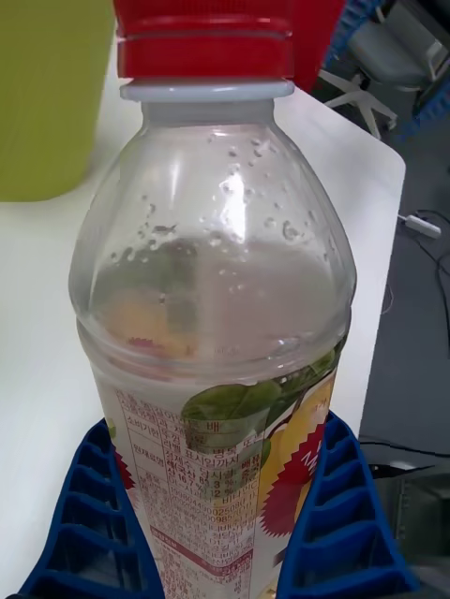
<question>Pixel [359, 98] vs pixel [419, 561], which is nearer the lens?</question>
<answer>Measured from the camera, the closer of pixel [359, 98] and pixel [419, 561] is pixel [419, 561].</answer>
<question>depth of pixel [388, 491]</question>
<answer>The estimated depth of pixel [388, 491] from the camera is 0.491 m.</answer>
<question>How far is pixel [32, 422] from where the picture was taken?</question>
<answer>Pixel [32, 422] has a depth from the camera of 0.309 m.</answer>
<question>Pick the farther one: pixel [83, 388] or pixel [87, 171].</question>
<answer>Comparing pixel [87, 171] and pixel [83, 388], the more distant object is pixel [87, 171].</answer>
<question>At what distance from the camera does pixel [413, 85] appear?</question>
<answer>The z-distance from the camera to pixel [413, 85] is 2.197 m.</answer>
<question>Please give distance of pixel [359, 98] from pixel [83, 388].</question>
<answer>The 3D distance between pixel [359, 98] and pixel [83, 388] comes to 2.324 m.</answer>
